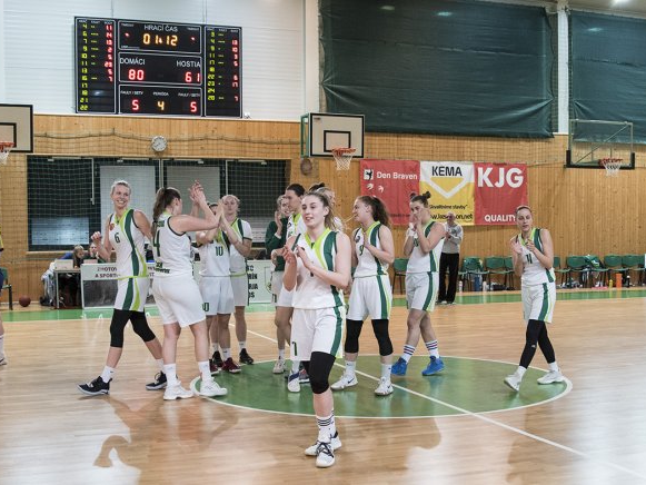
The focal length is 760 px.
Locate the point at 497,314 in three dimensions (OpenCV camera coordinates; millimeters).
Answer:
(3212, 1319, 13995)

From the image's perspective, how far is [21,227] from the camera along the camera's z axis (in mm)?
16452

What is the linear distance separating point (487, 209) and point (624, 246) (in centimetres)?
437

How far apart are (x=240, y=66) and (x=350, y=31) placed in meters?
3.18

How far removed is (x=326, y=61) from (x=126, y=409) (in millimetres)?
13174

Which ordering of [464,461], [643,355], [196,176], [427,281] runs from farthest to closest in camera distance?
[196,176]
[643,355]
[427,281]
[464,461]

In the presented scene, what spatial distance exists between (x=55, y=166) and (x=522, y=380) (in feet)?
40.8

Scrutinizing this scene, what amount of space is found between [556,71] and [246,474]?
18159 mm

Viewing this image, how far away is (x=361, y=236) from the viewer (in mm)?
7203

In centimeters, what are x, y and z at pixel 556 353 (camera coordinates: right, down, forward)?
(295, 140, 961)

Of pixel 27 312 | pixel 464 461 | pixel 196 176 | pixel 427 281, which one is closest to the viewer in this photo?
pixel 464 461

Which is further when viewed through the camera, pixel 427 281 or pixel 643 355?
pixel 643 355

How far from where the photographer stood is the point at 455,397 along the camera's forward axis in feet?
23.3

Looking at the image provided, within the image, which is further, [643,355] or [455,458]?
[643,355]

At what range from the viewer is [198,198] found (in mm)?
6446

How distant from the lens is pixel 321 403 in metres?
5.11

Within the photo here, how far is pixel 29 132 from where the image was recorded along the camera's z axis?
1481cm

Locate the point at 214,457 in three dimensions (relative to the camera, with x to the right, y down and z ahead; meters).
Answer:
(-0.74, 1.46, 5.19)

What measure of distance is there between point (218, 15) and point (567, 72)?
9.56 metres

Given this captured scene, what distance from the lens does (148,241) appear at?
7446 mm

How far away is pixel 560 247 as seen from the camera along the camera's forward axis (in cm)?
2050

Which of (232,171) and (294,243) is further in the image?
(232,171)

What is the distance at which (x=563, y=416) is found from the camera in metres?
6.32
